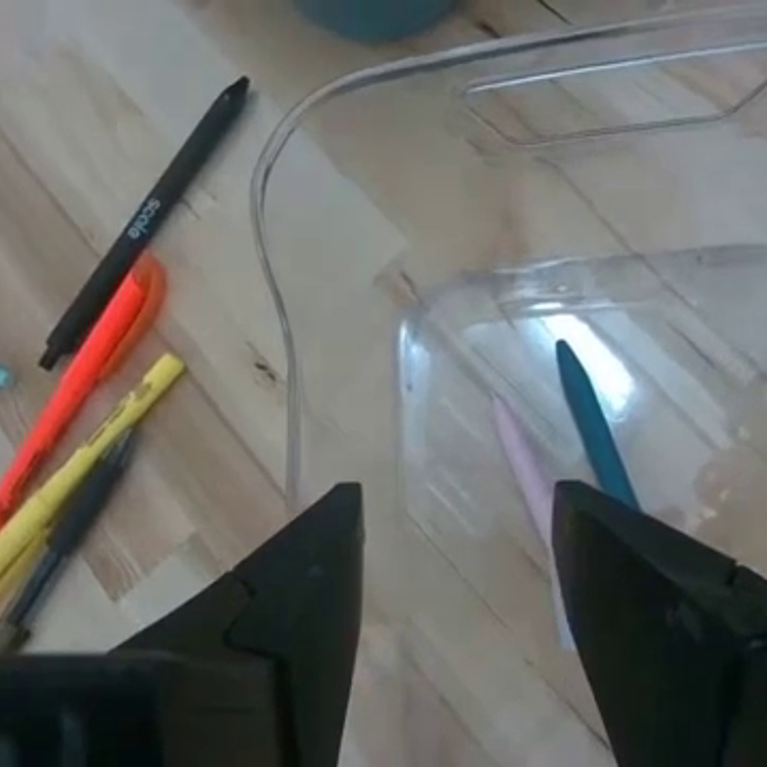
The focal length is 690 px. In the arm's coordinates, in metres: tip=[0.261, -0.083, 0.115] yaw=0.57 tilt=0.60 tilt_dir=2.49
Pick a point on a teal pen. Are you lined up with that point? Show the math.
Teal pen: at (593, 435)
Going straight down, the gripper lands at: (513, 518)
Offset right in the picture ≈ 0.028 m
Offset up in the picture ≈ 0.027 m
Picture right, in the arm's axes = (cos(yaw), sin(yaw)) = (cos(0.57), sin(0.57)) = (0.842, 0.540)
Picture up, in the arm's axes = (-sin(yaw), cos(yaw)) = (-0.540, 0.842)
Move = offset right × picture right + offset up × picture up = 0.028 × (0.842, 0.540) + 0.027 × (-0.540, 0.842) = (0.009, 0.038) m
New position = tip + move = (0.261, -0.083) + (0.009, 0.038) = (0.270, -0.045) m
Length of the move = √(0.009² + 0.038²) = 0.039 m
Lined up (within 0.02 m)? 0.039 ≥ 0.02, so no
